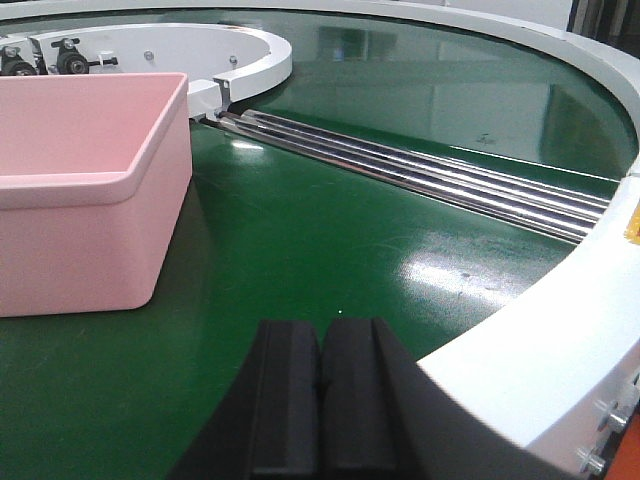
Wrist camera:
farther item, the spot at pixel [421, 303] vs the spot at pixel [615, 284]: The spot at pixel [421, 303]
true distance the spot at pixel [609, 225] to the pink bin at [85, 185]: 33.1 centimetres
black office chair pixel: Not visible
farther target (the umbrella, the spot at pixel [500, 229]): No umbrella in view
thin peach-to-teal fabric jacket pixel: Not visible
